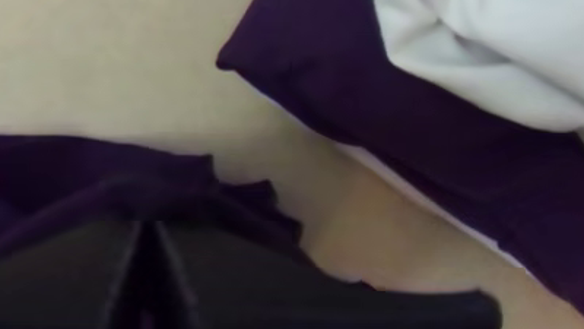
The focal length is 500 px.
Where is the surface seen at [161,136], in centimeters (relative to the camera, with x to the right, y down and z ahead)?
(-6.1, -1.3, 23.1)

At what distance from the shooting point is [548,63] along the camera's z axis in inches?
5.66

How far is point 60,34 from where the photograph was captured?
22.8 cm

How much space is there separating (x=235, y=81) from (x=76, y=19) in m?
0.088

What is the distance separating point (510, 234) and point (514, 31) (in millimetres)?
98

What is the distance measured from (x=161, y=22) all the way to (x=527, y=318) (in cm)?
25.6

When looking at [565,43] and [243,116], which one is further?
[243,116]

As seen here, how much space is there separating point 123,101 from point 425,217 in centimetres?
16.1

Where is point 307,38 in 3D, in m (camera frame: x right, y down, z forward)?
(0.006, -0.039, 0.157)

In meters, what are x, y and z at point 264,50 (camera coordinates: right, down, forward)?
(-0.008, -0.036, 0.159)

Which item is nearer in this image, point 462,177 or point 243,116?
point 462,177

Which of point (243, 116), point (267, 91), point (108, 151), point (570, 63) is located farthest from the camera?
point (243, 116)

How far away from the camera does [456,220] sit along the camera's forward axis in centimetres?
22.1

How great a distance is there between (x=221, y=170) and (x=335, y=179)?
0.055m

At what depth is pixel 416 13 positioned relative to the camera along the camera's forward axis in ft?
0.468

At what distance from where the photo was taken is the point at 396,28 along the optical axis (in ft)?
0.479

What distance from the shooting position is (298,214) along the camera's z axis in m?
0.238

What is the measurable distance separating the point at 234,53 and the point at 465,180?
3.92 inches

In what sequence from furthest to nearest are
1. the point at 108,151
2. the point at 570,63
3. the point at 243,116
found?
the point at 243,116 > the point at 108,151 > the point at 570,63

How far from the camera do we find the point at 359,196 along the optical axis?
0.800 feet

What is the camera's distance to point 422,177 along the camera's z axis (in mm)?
206

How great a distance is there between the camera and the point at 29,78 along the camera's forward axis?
0.731 ft

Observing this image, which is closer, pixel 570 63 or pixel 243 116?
pixel 570 63
